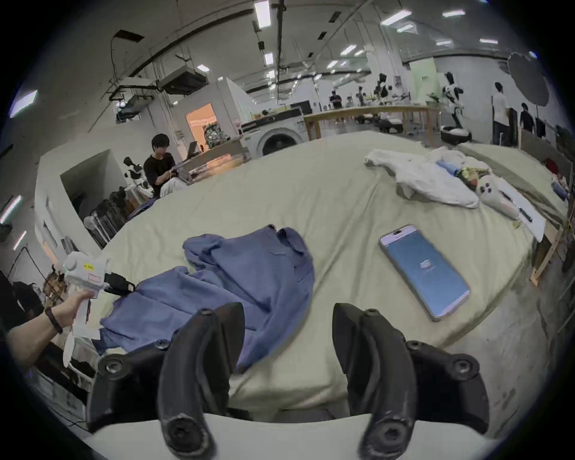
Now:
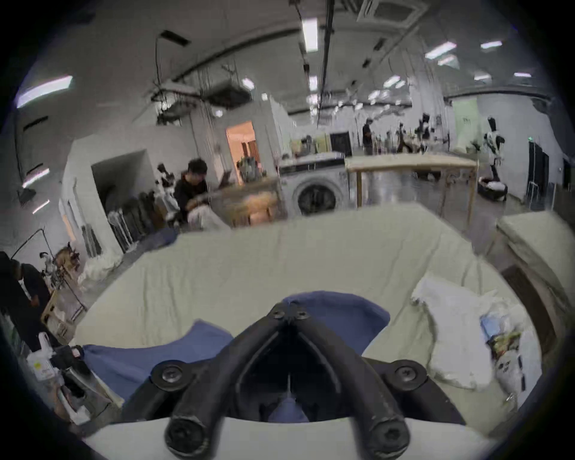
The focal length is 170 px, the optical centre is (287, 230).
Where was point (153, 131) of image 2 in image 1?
[114, 130]
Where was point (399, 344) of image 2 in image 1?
[363, 187]
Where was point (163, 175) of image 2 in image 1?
[131, 167]
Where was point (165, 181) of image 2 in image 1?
[133, 173]
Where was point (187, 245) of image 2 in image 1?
[164, 202]
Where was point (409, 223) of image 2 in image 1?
[361, 139]
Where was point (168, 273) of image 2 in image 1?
[147, 222]
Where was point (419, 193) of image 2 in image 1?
hidden
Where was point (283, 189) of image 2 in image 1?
[247, 144]
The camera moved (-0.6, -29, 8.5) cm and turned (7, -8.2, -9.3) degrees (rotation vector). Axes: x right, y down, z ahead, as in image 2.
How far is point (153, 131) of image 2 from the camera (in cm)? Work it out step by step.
In image 1: (114, 130)
Lens distortion: too large to triangulate
Depth: about 360.0 cm
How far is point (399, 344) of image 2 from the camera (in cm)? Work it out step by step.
In image 1: (363, 187)
Lens distortion: too large to triangulate
Depth: about 28.0 cm
